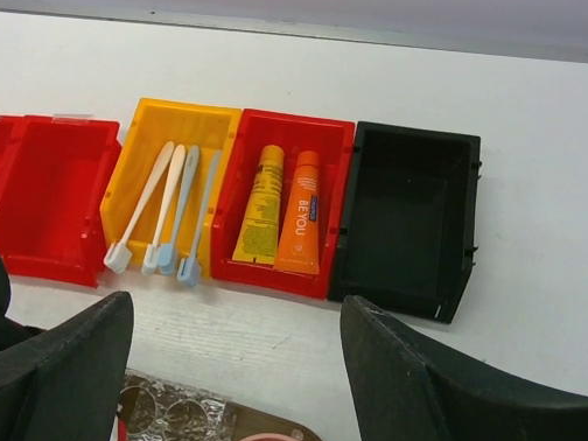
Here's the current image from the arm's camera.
Which side would I find the yellow bin located at 161,120 on relative to my fingers, left or right?
Left
How long is a straight line from the fingertips to the black bin located at 405,245? No need to be exact.
0.39 m
The orange toothpaste tube located at 299,239 is to the right of the end effector, true?
Yes
Along the approach vector, what's the offset from the TCP to the orange toothpaste tube located at 299,239? No need to be exact.
0.23 m
Moving forward 0.84 m along where it's aimed, does the hand stay short of the yellow bin located at 161,120?
No
